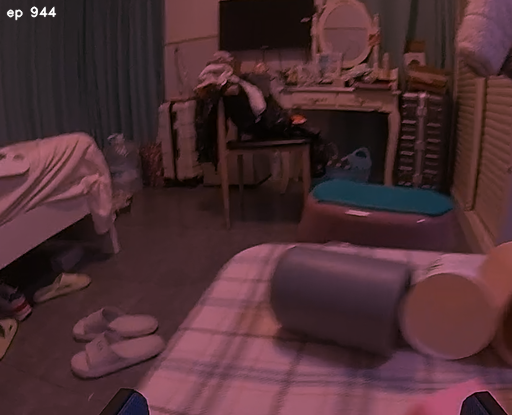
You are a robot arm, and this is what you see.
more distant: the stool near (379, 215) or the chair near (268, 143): The chair.
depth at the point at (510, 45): 79 cm.
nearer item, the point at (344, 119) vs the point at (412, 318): The point at (412, 318).
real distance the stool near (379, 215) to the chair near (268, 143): 115 cm.
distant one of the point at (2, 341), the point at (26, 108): The point at (26, 108).
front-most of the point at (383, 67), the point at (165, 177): The point at (383, 67).
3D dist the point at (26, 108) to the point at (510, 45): 336 cm.
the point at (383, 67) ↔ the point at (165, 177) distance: 180 cm.
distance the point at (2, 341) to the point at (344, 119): 231 cm.
